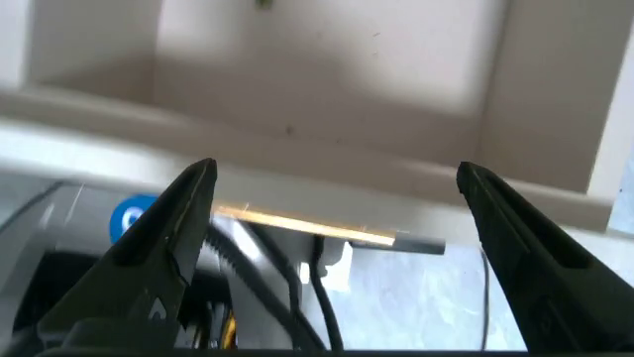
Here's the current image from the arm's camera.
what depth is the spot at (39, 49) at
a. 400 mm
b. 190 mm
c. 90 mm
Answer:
b
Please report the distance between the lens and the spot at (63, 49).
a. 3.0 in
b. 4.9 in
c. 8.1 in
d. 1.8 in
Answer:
c
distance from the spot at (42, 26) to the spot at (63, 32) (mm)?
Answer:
15 mm.
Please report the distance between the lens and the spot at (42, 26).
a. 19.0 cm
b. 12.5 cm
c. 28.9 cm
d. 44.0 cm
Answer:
a
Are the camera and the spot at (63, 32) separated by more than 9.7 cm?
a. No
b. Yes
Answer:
b
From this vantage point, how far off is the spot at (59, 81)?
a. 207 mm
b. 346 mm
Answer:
a
